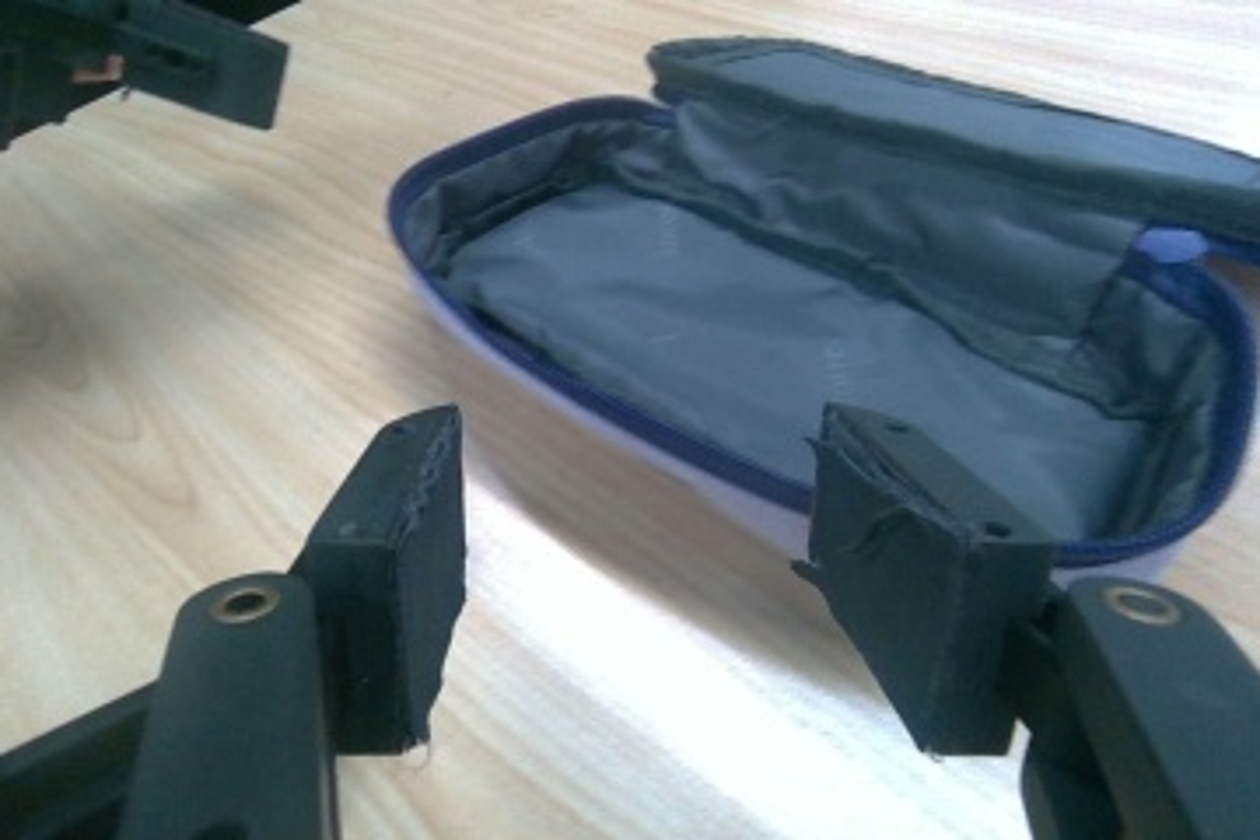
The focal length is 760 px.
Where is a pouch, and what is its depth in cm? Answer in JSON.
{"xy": [852, 232], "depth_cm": 24.2}
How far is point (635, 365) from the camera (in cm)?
22.3
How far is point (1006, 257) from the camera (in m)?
0.21
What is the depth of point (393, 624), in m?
0.07
